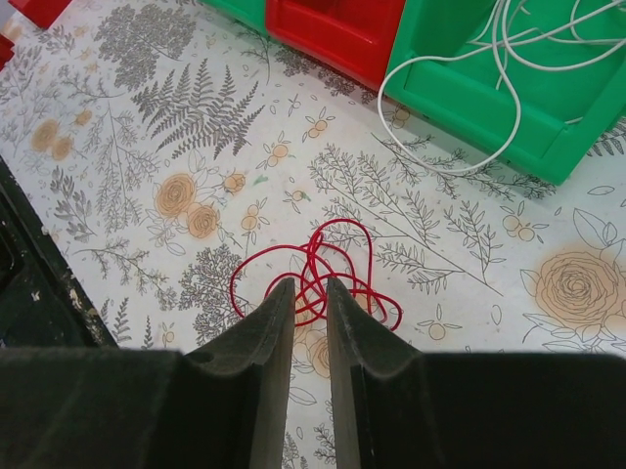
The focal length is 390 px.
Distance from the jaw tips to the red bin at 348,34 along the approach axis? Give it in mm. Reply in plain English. The along-axis distance from the fingertips to the red bin at 348,34 works out to 181 mm.
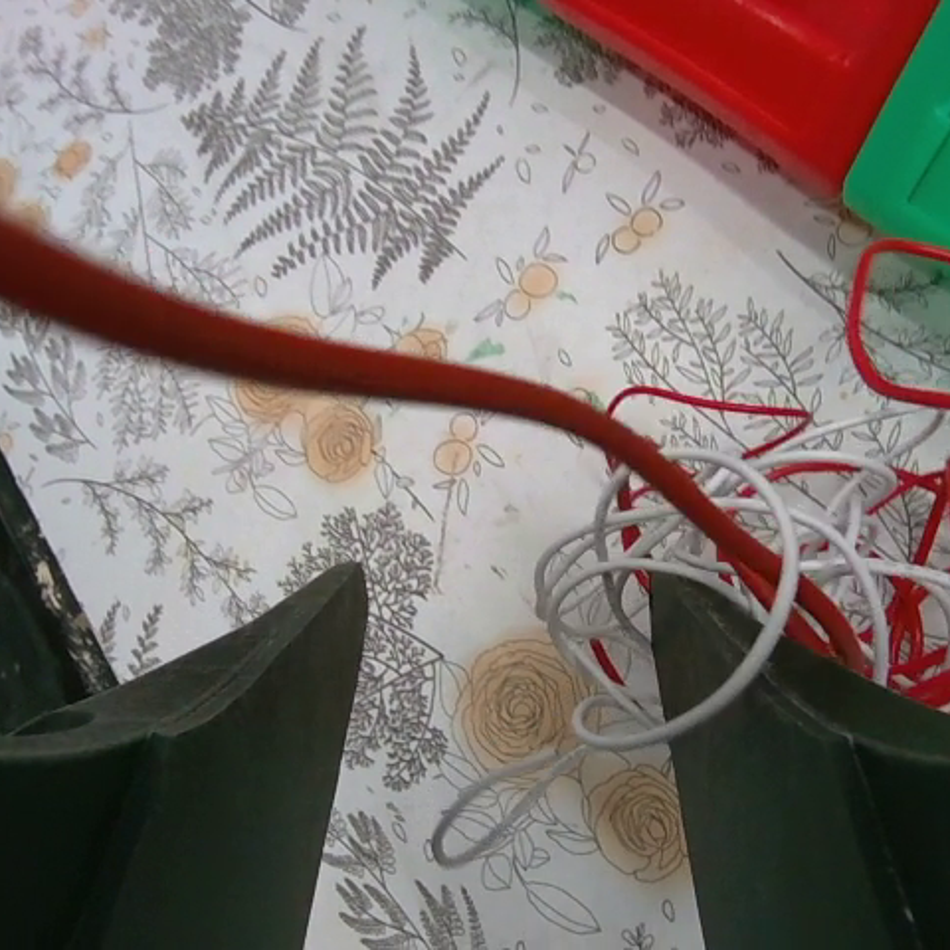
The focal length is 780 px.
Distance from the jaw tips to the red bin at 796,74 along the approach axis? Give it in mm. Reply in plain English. The along-axis distance from the fingertips to the red bin at 796,74 works out to 109 mm.
